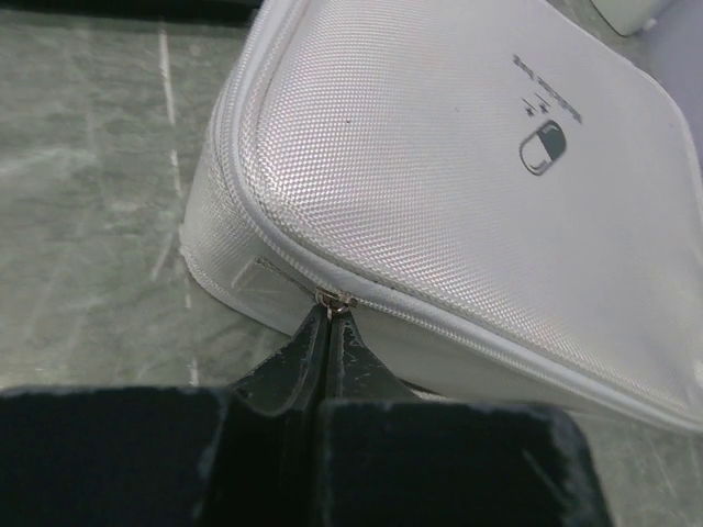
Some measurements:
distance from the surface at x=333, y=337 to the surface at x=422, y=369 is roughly 7.1 cm
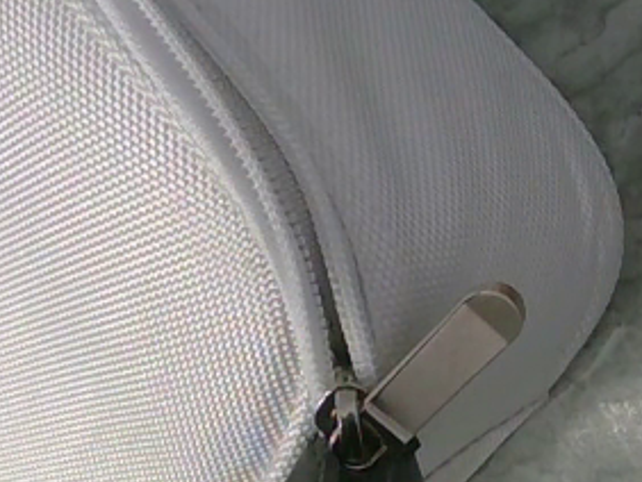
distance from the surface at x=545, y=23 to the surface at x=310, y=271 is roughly 9.4 cm
